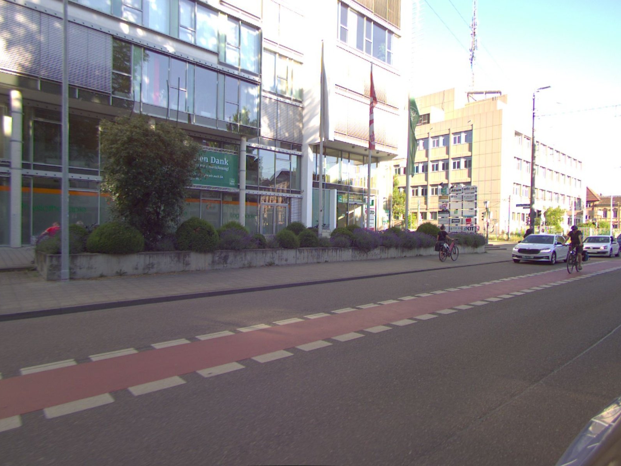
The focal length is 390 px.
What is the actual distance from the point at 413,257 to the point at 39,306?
15.4 metres

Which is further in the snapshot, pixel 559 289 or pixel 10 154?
pixel 10 154

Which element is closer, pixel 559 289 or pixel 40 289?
pixel 40 289

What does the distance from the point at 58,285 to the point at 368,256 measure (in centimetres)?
1217

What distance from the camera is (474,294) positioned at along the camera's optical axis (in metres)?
9.36

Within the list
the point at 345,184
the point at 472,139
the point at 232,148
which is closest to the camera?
the point at 232,148

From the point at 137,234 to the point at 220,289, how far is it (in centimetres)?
330

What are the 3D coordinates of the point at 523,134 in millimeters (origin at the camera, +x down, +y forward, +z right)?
(-17917, 74546, 40238)

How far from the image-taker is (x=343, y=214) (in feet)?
121

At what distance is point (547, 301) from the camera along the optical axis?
28.2 feet

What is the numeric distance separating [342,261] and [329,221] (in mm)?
13943

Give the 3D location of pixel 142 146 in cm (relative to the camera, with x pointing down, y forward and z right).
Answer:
(-241, 1095, -488)

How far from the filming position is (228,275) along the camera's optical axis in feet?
36.7

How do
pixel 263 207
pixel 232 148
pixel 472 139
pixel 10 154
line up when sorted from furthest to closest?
pixel 472 139 → pixel 263 207 → pixel 232 148 → pixel 10 154

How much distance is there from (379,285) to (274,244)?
478 cm

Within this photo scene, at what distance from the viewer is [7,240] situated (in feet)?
53.2

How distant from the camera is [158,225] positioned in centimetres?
1231

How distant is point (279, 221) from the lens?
26609 millimetres

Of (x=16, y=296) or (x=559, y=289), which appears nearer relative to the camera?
(x=16, y=296)

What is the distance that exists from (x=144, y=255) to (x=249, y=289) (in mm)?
3467

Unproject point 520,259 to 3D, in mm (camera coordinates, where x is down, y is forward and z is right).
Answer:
(1294, 19693, 10437)

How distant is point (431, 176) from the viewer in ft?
258

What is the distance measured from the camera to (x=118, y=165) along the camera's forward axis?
1050 cm
